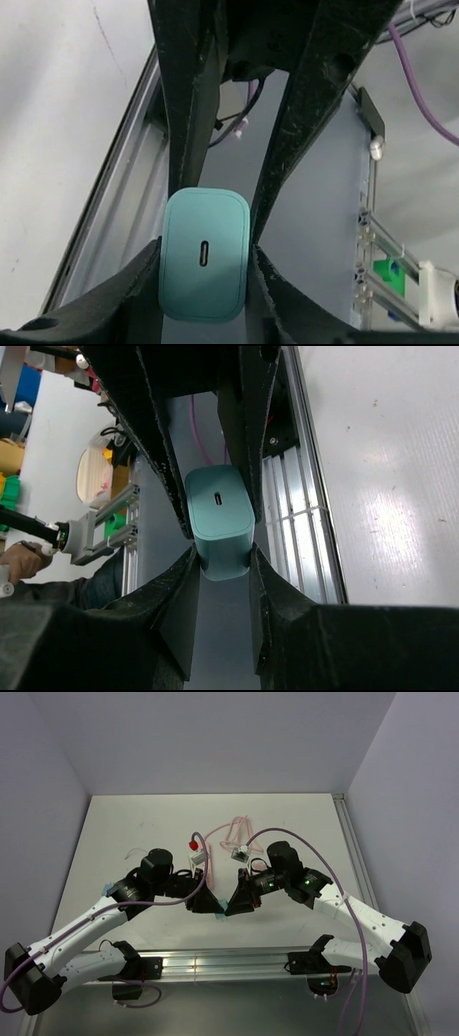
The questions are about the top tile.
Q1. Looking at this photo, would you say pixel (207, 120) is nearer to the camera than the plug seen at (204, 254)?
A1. no

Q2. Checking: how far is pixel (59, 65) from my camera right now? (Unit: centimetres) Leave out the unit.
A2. 38.6

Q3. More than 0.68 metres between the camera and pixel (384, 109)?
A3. yes

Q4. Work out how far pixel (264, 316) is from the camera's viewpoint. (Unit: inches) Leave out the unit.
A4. 3.1

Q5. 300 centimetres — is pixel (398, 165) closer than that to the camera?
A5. yes

